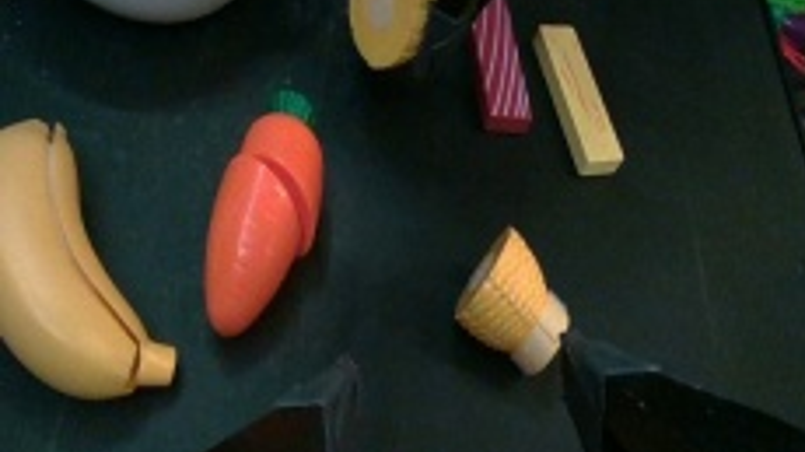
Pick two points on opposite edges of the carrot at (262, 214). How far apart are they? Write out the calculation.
Physical size: about 3.6 cm
Edges: (214, 203), (313, 227)
Size in the image = sqrt((313 - 214)^2 + (227 - 203)^2) = 102 px
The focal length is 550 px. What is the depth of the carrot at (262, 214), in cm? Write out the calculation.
Distance = focal length * physical size / size in the image = 550 * 3.6 / 102 = 19.4 cm
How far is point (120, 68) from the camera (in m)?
0.234
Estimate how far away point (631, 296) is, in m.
0.274
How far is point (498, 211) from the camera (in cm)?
26.7
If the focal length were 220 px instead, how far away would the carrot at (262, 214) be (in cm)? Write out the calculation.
Distance = focal length * physical size / size in the image = 220 * 3.6 / 102 = 7.8 cm
